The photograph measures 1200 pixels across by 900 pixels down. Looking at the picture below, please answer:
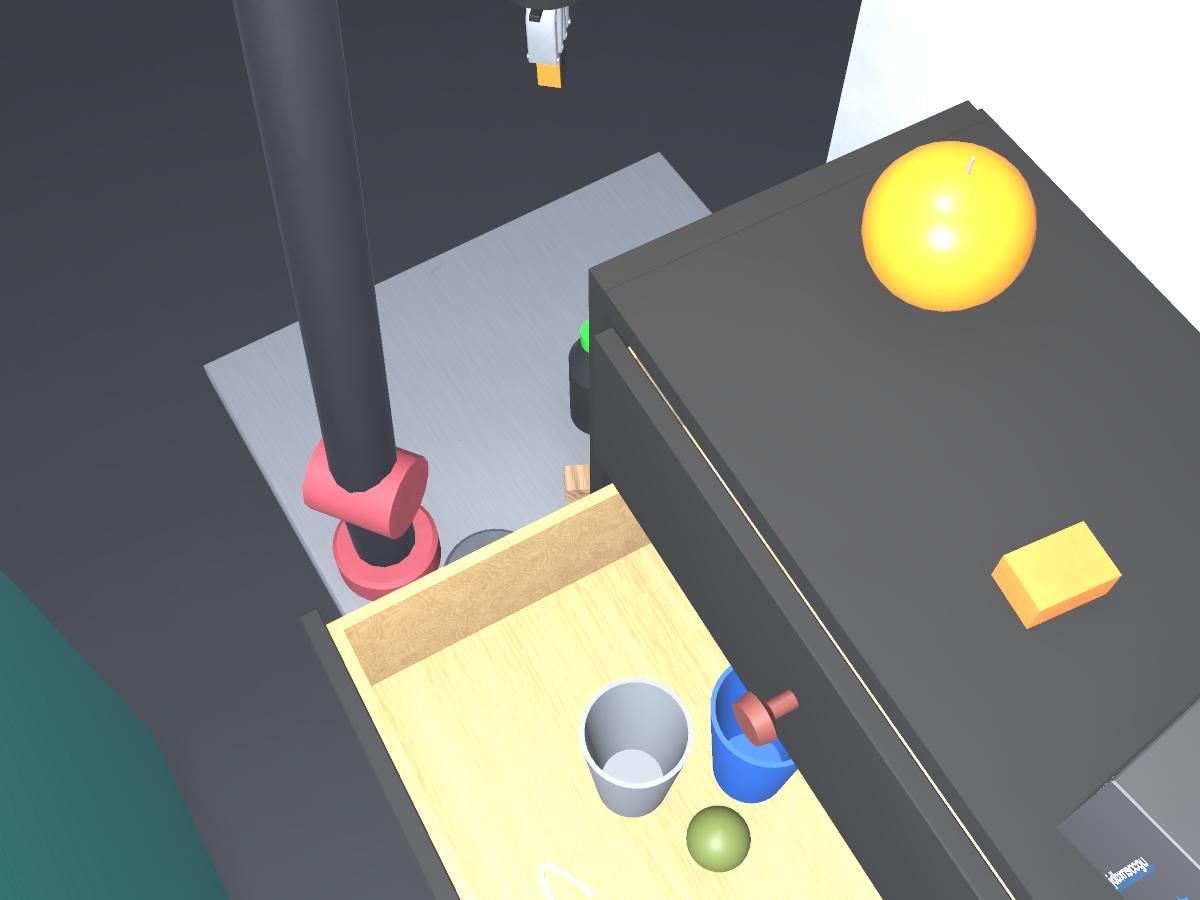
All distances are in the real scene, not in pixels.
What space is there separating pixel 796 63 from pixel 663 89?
25.3cm

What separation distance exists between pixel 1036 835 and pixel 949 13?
925mm

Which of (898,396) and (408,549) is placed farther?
(408,549)

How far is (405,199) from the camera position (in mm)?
2199

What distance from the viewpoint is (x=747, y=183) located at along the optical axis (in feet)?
7.281

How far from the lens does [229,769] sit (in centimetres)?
170.7

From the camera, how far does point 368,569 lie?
3.481 ft

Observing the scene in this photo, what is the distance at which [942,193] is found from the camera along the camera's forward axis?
2.004 ft

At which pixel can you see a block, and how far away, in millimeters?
(576, 482), 1115 millimeters

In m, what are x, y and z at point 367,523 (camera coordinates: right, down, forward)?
(-0.174, 0.055, 0.969)

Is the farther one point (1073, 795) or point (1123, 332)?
point (1123, 332)

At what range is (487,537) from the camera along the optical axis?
1.076 metres

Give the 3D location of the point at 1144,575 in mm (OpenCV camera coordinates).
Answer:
(249, 57, 595)

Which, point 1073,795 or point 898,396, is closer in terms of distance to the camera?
point 1073,795

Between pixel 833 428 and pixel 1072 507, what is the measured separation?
0.117m

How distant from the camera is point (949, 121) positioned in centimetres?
73.6

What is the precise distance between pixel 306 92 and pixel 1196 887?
541mm

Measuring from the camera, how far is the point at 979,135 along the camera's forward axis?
732 millimetres
